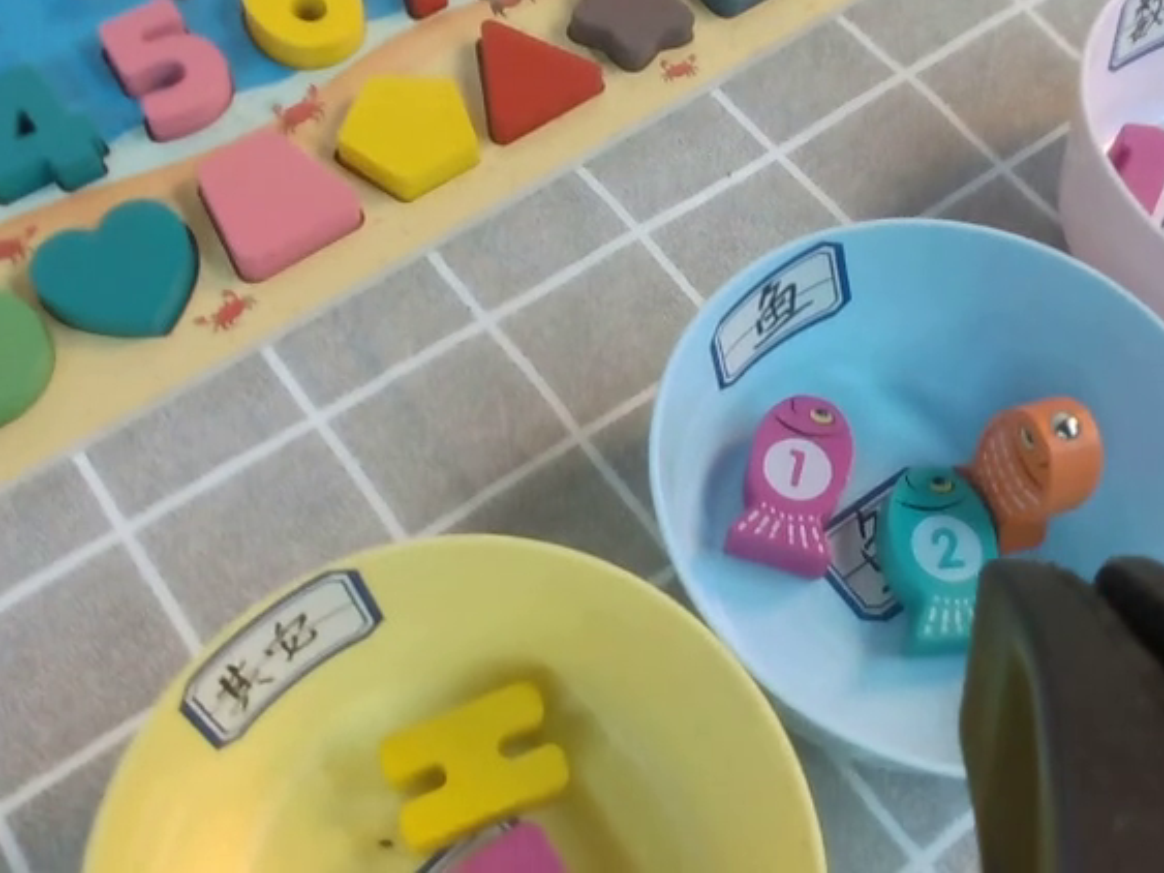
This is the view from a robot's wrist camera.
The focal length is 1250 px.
Q: If a robot used the orange fish at pixel (1034,460)'s position as its estimate of where the magenta fish at pixel (786,485) is, which way would that estimate be off in the image, left or right?
A: right
Q: Interpolating halfway from the orange fish at pixel (1034,460) toward the magenta fish at pixel (786,485), is the new point to the left or right of where you started?
A: left
Q: Poking the teal fish at pixel (933,551) so it moves toward the image's vertical centre line: left or right side?
A: right
